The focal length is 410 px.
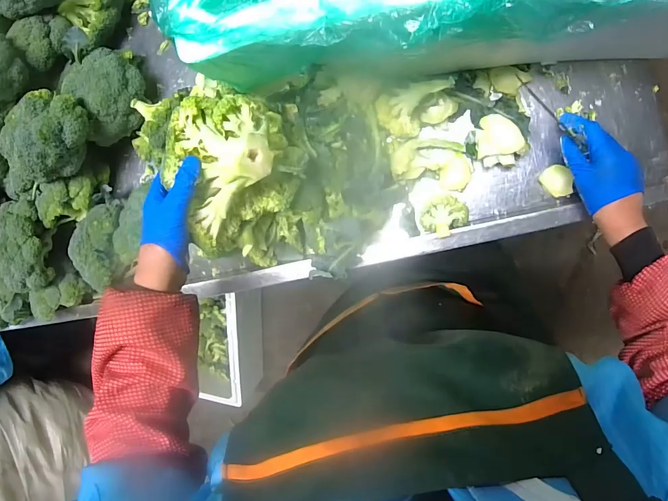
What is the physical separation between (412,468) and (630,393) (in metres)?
0.159

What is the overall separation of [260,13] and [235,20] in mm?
21

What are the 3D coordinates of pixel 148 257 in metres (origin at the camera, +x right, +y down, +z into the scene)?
(-0.176, 0.008, 0.362)

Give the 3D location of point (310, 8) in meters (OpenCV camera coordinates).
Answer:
(-0.020, -0.163, 0.245)

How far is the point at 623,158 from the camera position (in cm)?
34.5

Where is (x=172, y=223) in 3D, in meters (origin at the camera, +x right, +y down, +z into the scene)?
(-0.151, -0.024, 0.362)

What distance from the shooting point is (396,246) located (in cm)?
48.8

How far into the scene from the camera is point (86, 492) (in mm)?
260

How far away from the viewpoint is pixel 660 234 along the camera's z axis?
1045 millimetres

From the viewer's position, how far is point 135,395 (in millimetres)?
325

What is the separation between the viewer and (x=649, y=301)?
0.306 meters

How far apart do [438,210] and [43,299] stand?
0.603m

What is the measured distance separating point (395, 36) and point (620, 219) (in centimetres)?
29.2

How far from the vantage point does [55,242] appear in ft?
1.845

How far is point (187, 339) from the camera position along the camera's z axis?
36.6 centimetres

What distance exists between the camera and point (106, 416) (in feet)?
1.021

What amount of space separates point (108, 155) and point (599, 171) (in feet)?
2.133
